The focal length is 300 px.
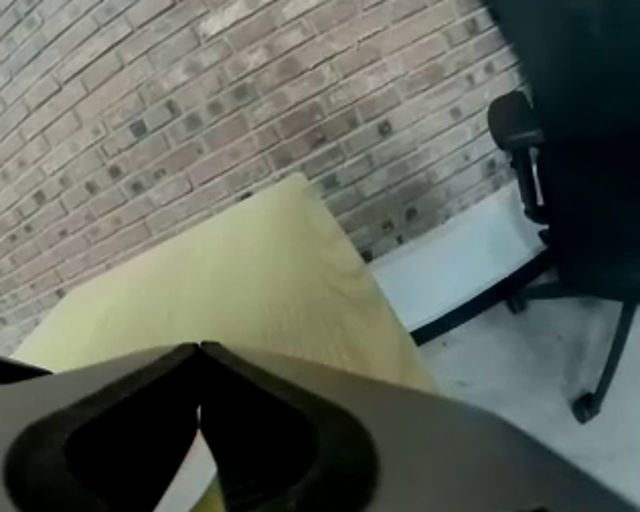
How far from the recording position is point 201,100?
1.989ft

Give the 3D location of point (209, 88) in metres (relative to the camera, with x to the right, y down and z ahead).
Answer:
(-0.232, -0.385, 0.598)

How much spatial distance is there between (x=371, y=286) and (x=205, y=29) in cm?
66.0

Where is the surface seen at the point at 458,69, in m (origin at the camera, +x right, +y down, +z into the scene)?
(0.389, -0.443, 0.723)

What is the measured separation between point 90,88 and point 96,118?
8.1cm

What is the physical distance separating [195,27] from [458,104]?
689 mm

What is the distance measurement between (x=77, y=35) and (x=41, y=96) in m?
0.194

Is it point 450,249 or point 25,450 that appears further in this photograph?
point 450,249

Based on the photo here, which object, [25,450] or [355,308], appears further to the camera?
[355,308]

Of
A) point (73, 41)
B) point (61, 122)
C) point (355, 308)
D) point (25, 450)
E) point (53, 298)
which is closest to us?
point (25, 450)

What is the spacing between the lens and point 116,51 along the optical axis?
492mm

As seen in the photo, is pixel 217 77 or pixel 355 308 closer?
pixel 355 308

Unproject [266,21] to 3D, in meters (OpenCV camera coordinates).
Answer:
(-0.083, -0.521, 0.561)

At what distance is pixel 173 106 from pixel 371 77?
1.587 ft

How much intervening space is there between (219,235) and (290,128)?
0.369m

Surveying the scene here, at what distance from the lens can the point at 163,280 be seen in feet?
1.328

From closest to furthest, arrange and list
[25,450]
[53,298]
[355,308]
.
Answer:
[25,450]
[355,308]
[53,298]

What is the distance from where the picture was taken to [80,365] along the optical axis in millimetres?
284

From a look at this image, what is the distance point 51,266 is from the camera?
2.305 ft

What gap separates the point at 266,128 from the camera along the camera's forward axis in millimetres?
677

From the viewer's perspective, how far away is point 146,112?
583 mm

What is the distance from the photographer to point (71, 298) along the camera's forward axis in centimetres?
51.1

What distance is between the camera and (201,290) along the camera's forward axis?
0.337 meters
